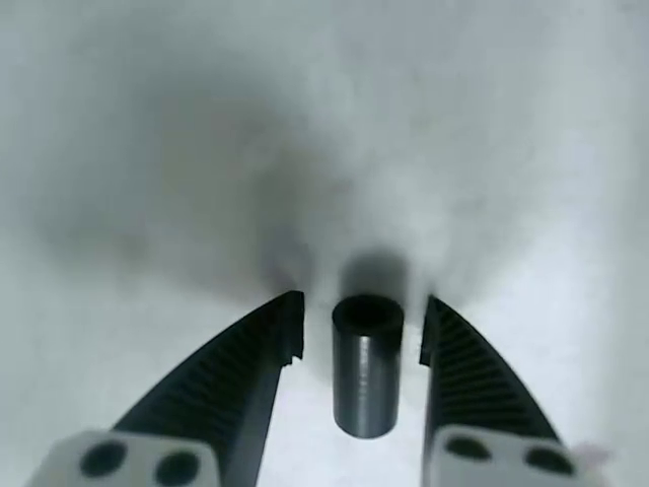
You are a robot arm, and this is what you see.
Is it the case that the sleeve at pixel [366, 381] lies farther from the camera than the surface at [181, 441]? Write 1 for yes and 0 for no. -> 1
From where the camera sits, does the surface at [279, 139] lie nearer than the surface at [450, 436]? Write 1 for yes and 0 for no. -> 0
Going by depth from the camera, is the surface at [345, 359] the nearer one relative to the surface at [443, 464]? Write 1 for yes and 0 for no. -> 0
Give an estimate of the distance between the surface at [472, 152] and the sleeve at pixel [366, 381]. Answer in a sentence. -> The actual distance between the surface at [472, 152] and the sleeve at pixel [366, 381] is close to 2.8 inches.
